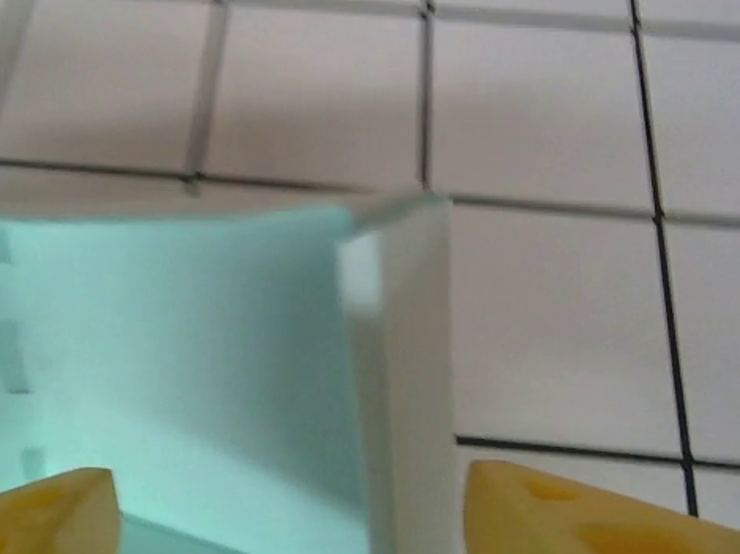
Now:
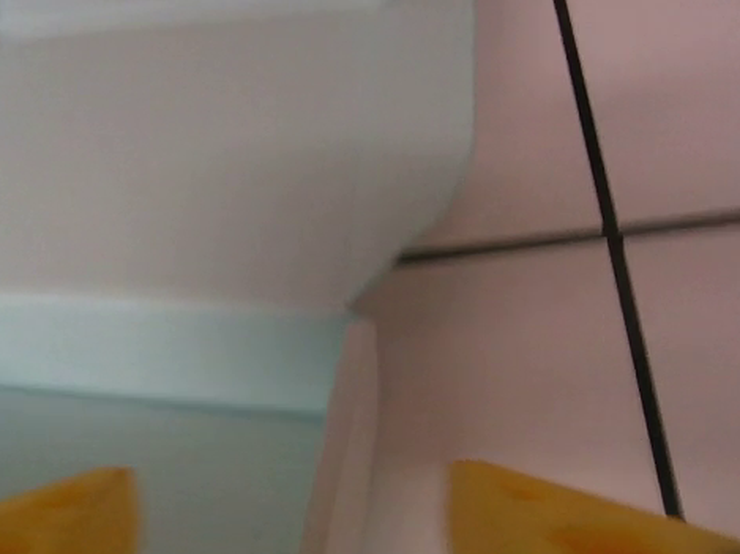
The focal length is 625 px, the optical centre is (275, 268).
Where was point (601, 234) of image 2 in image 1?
[679, 461]
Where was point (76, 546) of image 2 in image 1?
on the gripper
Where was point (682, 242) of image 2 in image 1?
[732, 480]
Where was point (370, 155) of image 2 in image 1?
[515, 356]
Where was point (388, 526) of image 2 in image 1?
out of view
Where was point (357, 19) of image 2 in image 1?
[512, 237]
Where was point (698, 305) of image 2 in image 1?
out of view
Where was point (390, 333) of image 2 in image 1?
hidden
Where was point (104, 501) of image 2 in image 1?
on the gripper
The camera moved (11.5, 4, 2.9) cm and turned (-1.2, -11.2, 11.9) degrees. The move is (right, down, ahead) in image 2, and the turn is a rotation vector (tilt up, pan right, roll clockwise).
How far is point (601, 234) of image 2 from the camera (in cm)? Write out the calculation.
In image 1: (679, 461)
Lens distortion: small
Corrected for the turn = (679, 461) rotated by (1.2, 11.2, -11.9) degrees = (915, 363)
Parallax in x = 915 - 601 = 314 px
Pixels from centre = 915 - 275 = 640 px
Depth = (focal length · move right - pixels from centre · move ahead) / parallax = (625 · 11.5 - 640 · 2.9) / 314 = (7187.5 - 1856) / 314 = 5331.5 / 314 = 17.0 cm
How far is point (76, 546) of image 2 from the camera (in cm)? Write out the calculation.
In image 1: it moves with the camera, so can't triangulate
Estimated depth ≈ 7.0 cm
